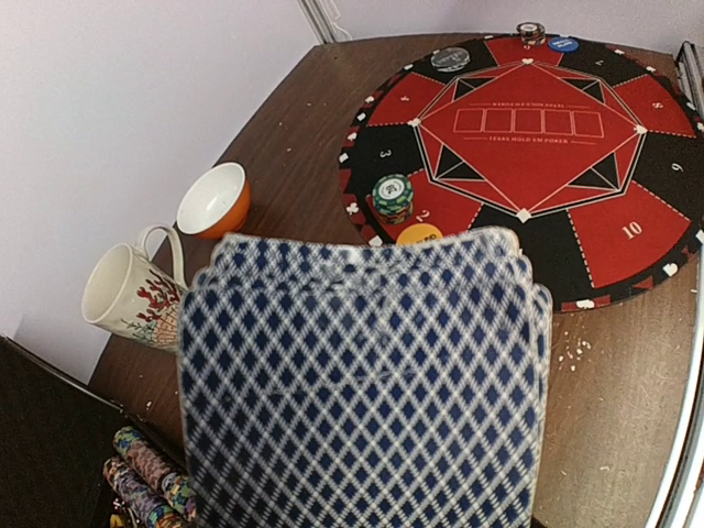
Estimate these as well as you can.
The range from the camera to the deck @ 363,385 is 5.0cm.
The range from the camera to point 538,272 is 30.7cm.
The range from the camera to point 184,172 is 56.8cm.
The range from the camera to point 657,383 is 22.5cm.
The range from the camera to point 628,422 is 22.2cm.
